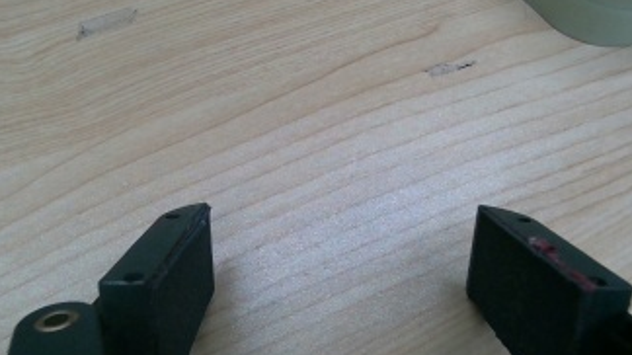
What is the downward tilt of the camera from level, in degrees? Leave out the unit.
56
